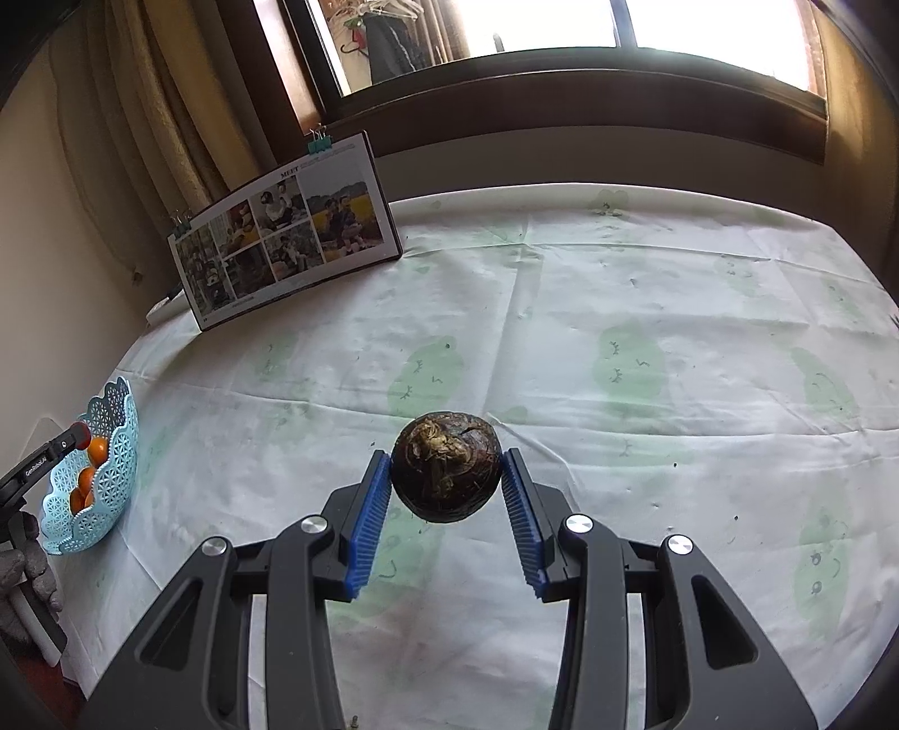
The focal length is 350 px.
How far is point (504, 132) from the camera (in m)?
0.529
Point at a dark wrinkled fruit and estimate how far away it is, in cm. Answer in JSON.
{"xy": [444, 462], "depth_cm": 10.8}
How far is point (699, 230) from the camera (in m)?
0.252
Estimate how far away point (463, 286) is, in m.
0.270
